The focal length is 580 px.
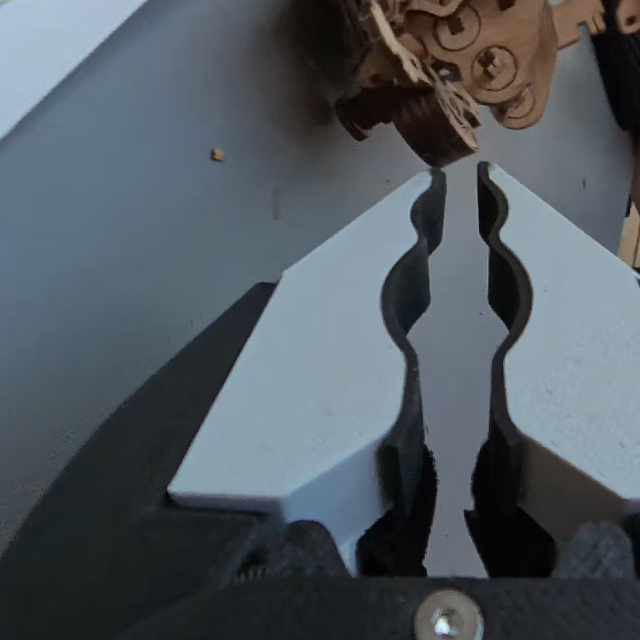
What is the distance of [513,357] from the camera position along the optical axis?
7.9 cm

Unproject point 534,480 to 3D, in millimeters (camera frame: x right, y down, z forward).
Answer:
(27, 19, 70)

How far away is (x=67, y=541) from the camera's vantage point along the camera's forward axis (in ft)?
0.242

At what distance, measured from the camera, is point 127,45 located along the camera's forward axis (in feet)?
0.387

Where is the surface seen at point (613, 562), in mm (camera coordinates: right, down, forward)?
(30, 24, 57)

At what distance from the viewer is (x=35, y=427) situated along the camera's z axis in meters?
0.114

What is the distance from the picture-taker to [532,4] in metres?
0.121

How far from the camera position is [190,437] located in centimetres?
8.0

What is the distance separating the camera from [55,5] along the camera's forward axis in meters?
0.103

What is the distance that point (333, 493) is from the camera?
73 mm

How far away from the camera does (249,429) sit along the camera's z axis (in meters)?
0.079

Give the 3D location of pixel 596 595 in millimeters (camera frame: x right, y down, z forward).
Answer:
(26, 25, 52)
